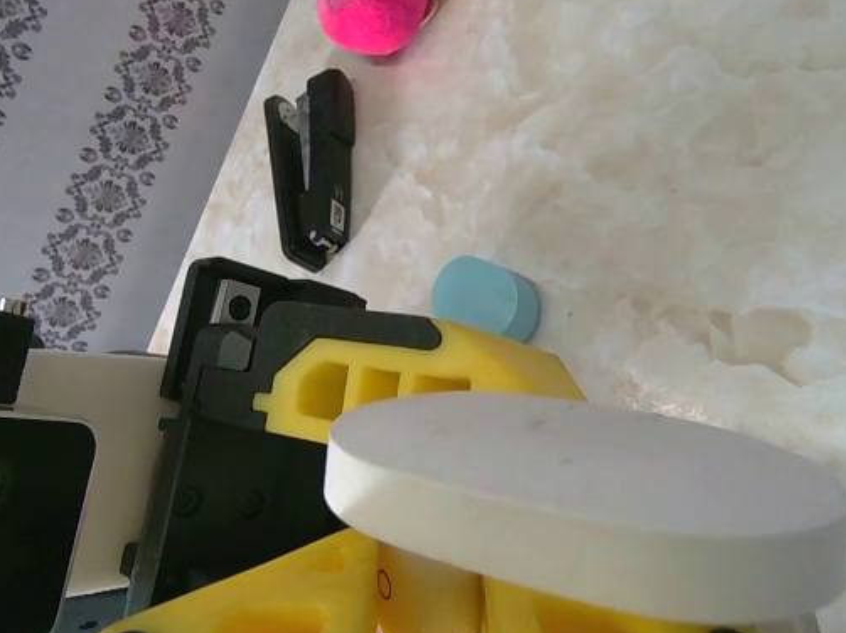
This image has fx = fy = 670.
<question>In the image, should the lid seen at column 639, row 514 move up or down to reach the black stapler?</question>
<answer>up</answer>
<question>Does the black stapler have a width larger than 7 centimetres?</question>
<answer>nope</answer>
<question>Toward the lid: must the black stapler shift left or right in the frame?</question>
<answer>right</answer>
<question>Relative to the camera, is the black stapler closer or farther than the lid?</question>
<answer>farther</answer>
